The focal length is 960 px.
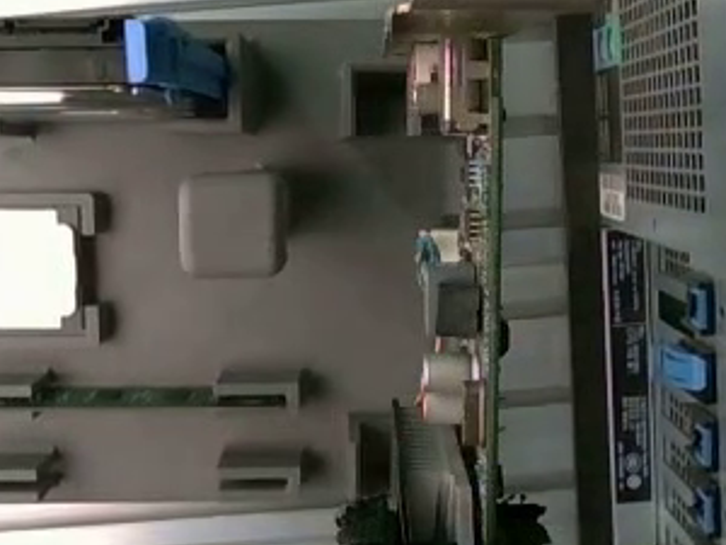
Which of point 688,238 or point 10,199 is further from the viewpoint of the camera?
point 10,199

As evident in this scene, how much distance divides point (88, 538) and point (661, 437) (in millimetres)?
256

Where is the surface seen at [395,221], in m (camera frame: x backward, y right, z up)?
(-0.408, 0.014, 0.022)

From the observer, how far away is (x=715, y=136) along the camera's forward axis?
25.4 cm

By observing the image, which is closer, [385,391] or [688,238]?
[688,238]

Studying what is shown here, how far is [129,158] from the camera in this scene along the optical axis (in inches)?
15.99

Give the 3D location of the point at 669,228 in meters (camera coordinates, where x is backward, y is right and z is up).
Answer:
(-0.303, 0.098, 0.014)

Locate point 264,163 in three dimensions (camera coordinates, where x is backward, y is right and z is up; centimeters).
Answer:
(-40.6, -4.1, 4.6)

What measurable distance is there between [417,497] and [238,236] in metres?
0.139

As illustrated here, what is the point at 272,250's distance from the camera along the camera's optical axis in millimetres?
271

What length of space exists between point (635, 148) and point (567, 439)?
146 mm

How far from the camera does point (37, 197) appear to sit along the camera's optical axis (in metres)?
0.398

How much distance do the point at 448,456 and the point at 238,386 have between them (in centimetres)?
26.1

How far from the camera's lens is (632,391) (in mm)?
401

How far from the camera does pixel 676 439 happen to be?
1.246 feet

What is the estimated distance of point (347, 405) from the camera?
41.9 centimetres

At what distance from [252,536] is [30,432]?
108mm

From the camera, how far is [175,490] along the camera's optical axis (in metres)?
0.424

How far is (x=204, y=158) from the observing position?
406 mm
